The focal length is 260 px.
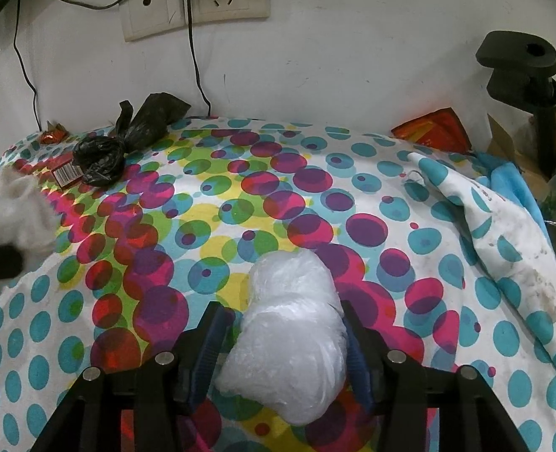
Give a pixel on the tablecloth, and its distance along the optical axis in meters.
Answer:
(236, 192), 0.187 meters

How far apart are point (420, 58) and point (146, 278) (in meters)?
0.292

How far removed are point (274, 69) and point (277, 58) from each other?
1.4 centimetres

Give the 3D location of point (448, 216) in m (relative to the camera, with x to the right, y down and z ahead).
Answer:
(0.124, -0.008, 0.160)

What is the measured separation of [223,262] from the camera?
147mm

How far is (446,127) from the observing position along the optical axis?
8.32 inches

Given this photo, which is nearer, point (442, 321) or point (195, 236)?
point (442, 321)

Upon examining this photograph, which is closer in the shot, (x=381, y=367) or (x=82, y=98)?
(x=381, y=367)

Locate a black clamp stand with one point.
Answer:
(530,83)

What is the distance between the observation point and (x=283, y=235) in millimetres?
159

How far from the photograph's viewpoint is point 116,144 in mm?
203

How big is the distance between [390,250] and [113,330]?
173mm

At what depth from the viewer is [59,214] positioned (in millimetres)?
181

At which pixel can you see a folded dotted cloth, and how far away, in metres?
(488, 217), 0.127 metres

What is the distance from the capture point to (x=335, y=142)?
0.235m

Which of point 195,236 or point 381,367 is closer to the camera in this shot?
point 381,367

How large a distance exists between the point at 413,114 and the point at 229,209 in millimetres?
212

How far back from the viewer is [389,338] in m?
0.112

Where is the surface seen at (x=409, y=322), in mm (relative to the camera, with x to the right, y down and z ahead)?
(69, 50, 116)

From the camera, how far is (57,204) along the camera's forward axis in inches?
7.52
